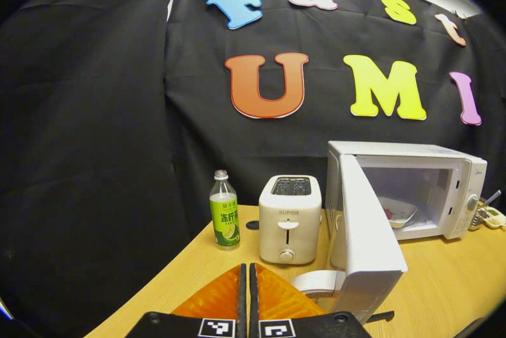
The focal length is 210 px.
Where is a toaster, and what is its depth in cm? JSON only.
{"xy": [289, 219], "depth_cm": 34.3}
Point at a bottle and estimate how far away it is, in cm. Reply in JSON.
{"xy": [224, 211], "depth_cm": 40.1}
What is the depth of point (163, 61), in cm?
61.1
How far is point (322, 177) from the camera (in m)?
0.692
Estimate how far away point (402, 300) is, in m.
0.212
